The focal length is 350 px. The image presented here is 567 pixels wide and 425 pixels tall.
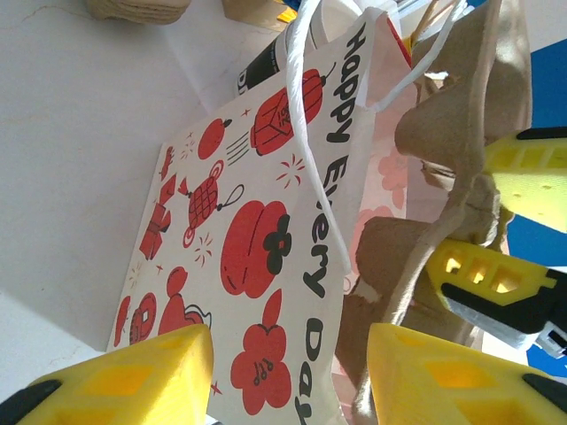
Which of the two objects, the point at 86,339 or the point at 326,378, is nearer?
the point at 326,378

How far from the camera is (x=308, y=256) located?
5.70 inches

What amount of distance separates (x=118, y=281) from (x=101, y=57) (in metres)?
0.214

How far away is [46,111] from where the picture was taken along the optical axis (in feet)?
0.965

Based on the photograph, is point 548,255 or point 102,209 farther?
point 548,255

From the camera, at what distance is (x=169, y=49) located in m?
0.383

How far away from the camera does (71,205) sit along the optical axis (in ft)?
0.974

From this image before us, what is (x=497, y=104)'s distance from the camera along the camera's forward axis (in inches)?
7.38

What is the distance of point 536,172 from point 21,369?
35.2cm

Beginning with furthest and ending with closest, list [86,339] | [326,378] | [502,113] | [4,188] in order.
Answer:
1. [86,339]
2. [4,188]
3. [502,113]
4. [326,378]

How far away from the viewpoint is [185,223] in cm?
25.0

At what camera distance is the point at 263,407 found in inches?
5.43

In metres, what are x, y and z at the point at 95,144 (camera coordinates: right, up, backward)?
(-0.173, 0.062, -0.317)

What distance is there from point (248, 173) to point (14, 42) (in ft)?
0.813

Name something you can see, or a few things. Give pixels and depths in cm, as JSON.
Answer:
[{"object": "carrier", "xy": [460, 115], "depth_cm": 13.8}, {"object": "bag", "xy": [257, 239], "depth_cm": 17.7}]

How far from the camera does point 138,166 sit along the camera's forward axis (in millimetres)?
342

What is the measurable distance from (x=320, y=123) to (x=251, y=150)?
0.173 ft

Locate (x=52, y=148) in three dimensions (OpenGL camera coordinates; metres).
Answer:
(-0.197, 0.054, -0.293)
